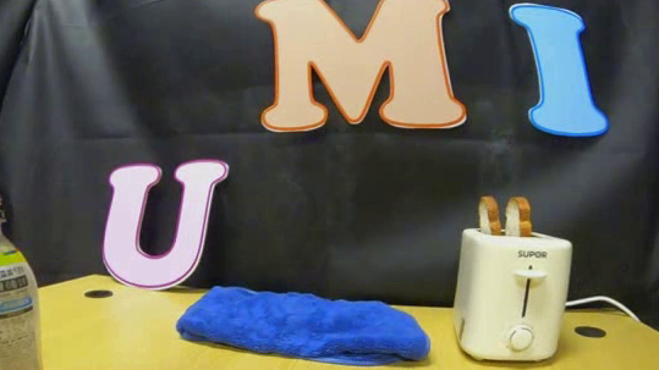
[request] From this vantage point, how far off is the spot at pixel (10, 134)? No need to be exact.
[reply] 80 cm
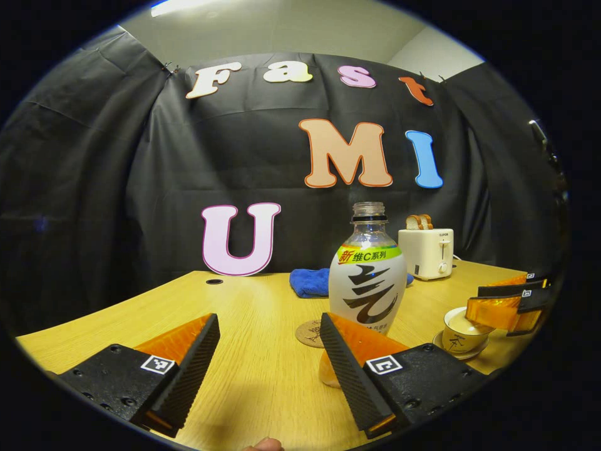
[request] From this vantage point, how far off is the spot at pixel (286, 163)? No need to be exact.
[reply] 69 cm
